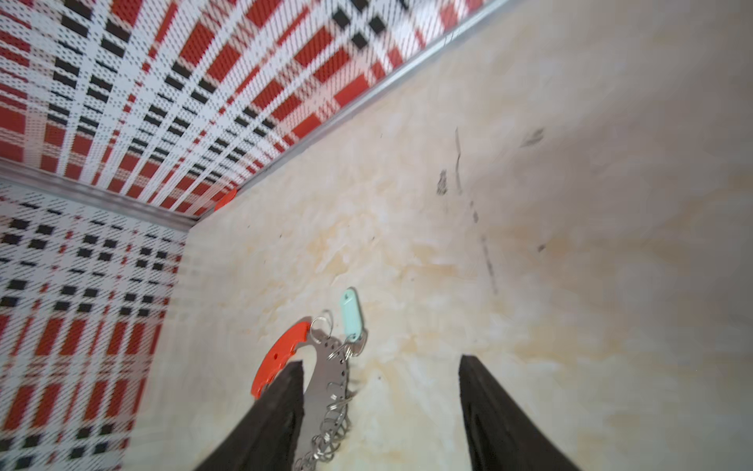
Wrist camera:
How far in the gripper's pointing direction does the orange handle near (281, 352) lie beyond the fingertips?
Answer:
0.159 m
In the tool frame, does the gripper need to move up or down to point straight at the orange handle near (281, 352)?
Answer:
down
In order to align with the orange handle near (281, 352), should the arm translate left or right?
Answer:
left
